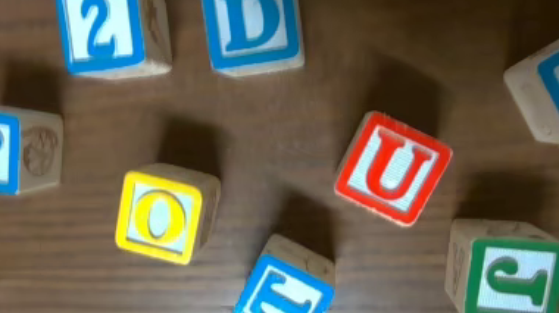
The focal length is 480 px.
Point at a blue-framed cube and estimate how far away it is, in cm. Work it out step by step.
Pixel: (112, 9)
Edge pixels: (63, 33), (166, 20)
Span in pixels = sqrt((166 - 63)^2 + (33 - 20)^2) = 104 px
Physical span: about 3.7 cm
Distance from the camera = focal length * physical span / span in pixels = 480 * 3.7 / 104 = 17.1 cm
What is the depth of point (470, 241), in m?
0.163
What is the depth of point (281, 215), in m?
0.198
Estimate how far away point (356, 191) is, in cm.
16.2
